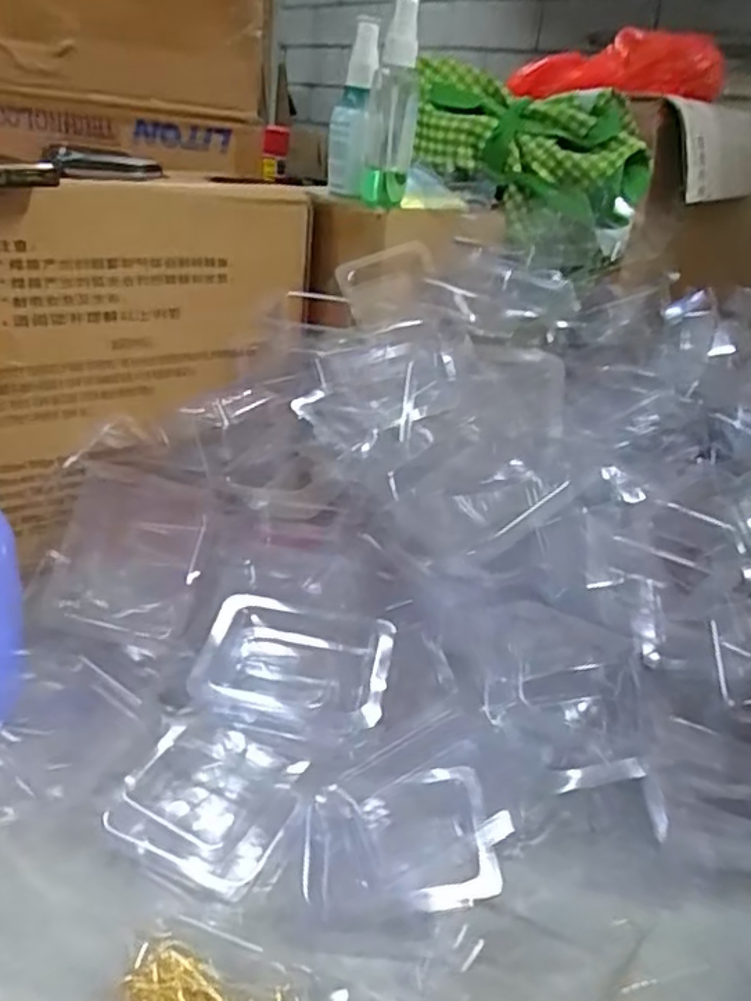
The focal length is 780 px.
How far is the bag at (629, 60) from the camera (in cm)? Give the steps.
Edge pixels: (506, 80), (724, 83)
Physical size: about 20.0 cm
Size in pixels = sqrt((724 - 506)^2 + (83 - 80)^2) = 218 px
Distance = focal length * physical size / size in pixels = 780 * 20.0 / 218 = 71.6 cm
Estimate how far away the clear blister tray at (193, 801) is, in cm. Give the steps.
Edge pixels: (126, 779), (289, 847)
Physical size: about 9.0 cm
Size in pixels = sqrt((289 - 126)^2 + (847 - 779)^2) = 177 px
Distance = focal length * physical size / size in pixels = 780 * 9.0 / 177 = 39.7 cm
